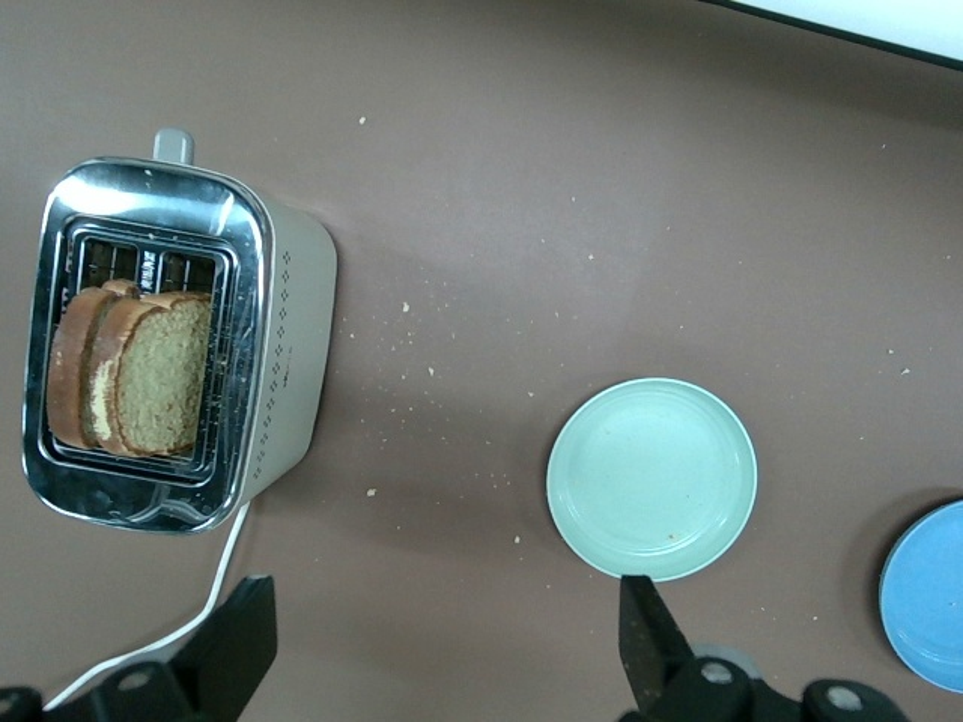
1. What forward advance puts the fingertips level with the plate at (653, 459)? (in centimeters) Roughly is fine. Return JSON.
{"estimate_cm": 40}
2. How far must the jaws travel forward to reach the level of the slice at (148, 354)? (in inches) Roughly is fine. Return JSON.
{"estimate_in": 8}
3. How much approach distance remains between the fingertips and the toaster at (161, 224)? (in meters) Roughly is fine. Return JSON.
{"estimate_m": 0.22}
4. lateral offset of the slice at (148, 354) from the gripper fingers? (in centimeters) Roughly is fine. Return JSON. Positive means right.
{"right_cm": -20}
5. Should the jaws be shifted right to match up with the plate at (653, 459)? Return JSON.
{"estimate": true}
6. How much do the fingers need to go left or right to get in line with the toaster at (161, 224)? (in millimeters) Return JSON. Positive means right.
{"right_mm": -199}
